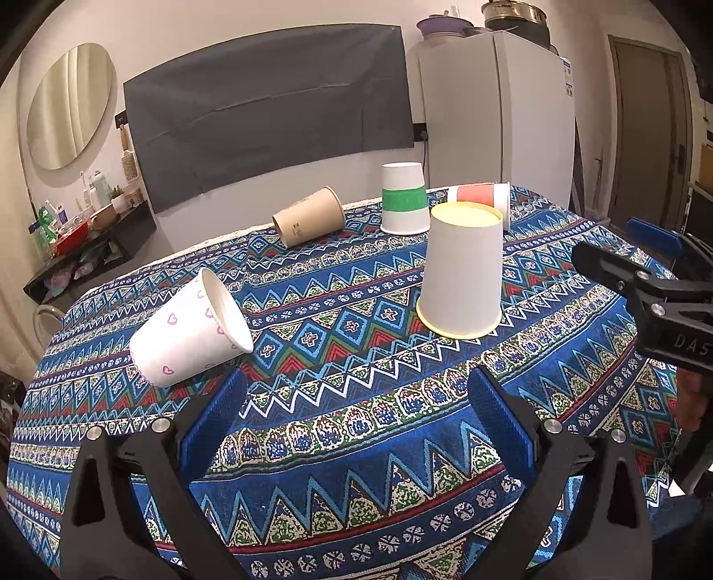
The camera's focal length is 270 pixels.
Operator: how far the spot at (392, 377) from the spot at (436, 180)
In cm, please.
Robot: 119.5 centimetres
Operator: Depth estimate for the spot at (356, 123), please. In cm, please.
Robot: 98.4 centimetres
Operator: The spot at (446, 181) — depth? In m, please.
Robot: 1.103 metres
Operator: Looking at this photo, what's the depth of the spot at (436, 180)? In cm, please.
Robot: 116.9 centimetres
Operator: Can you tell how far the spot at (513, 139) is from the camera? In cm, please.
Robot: 66.9 centimetres
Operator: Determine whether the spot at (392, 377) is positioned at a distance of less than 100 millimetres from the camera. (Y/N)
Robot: N
